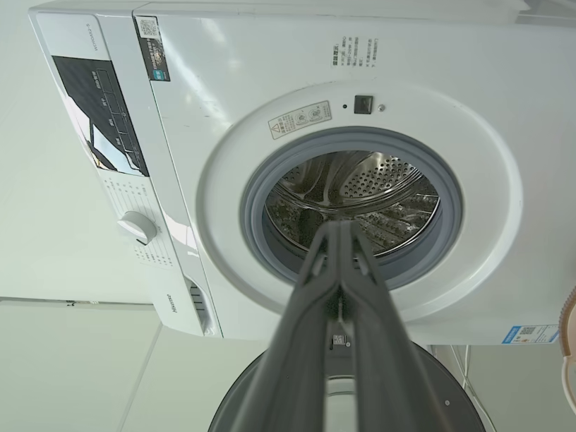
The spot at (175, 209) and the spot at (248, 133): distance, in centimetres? 16.8
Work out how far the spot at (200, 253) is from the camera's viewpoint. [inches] 23.3
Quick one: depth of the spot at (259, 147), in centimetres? 46.6
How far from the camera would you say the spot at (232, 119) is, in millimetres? 425
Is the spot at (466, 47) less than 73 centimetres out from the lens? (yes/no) yes
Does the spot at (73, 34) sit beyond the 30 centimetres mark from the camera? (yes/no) yes
